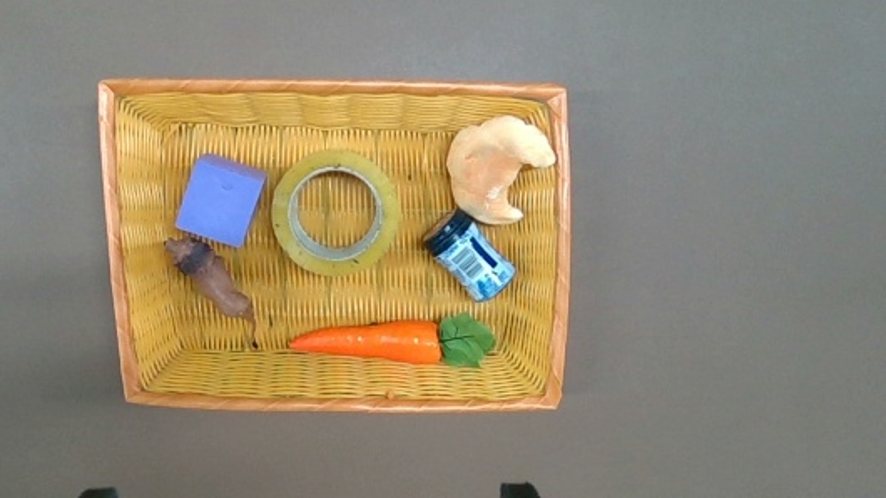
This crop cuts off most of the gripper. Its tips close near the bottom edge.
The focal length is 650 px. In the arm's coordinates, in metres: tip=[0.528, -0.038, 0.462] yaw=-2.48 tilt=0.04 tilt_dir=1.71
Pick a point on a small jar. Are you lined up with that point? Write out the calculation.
Small jar: at (457, 241)
Spot straight below the gripper: (347, 256)
Gap right in the picture ~ 0.097 m
Gap up in the picture ~ 0.013 m
Picture right, in the arm's axes = (cos(yaw), sin(yaw)) = (cos(-2.48), sin(-2.48)) = (-0.789, -0.614)
Picture up, in the arm's axes = (-sin(yaw), cos(yaw)) = (0.614, -0.789)
Move = gap right * picture right + gap up * picture up = 0.097 * (-0.789, -0.614) + 0.013 * (0.614, -0.789) = (-0.069, -0.070) m
New position = tip + move = (0.528, -0.038) + (-0.069, -0.070) = (0.459, -0.108) m
Distance to move = sqrt((-0.069)**2 + (-0.070)**2) = 0.098 m
Lined up (within 0.02 m)? 0.098 >= 0.02, so no
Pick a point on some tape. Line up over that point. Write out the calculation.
Tape: at (320, 258)
Spot straight below the gripper: (347, 256)
Gap right in the picture ~ -0.025 m
Gap up in the picture ~ -0.001 m
Picture right, in the arm's axes = (cos(yaw), sin(yaw)) = (cos(-2.48), sin(-2.48)) = (-0.789, -0.614)
Picture up, in the arm's axes = (-sin(yaw), cos(yaw)) = (0.614, -0.789)
Move = gap right * picture right + gap up * picture up = -0.025 * (-0.789, -0.614) + (-0.001) * (0.614, -0.789) = (0.019, 0.016) m
New position = tip + move = (0.528, -0.038) + (0.019, 0.016) = (0.547, -0.022) m
Distance to move = sqrt(0.019**2 + 0.016**2) = 0.025 m
Already lined up (within 0.02 m)? 0.025 >= 0.02, so no
